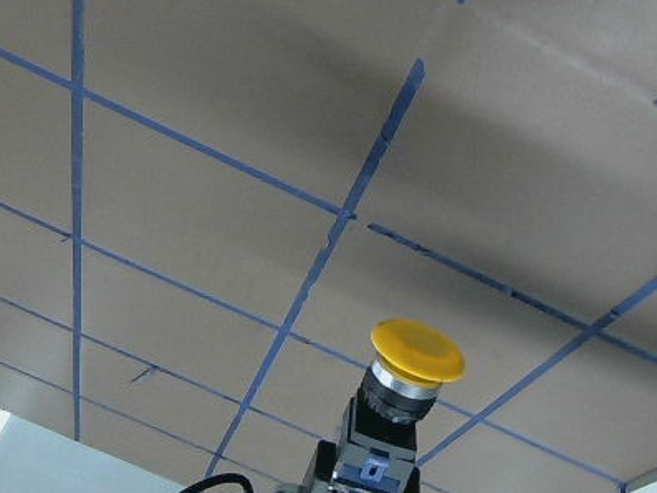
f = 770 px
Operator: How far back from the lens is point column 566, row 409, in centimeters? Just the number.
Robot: 78.3
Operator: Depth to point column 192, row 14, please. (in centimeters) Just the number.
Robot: 54.2
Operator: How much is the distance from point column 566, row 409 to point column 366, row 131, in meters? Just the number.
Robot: 0.398
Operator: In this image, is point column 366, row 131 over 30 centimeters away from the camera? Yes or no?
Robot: Yes.
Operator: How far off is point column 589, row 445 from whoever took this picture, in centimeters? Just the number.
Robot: 82.7
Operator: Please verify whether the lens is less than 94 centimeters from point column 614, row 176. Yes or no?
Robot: Yes.
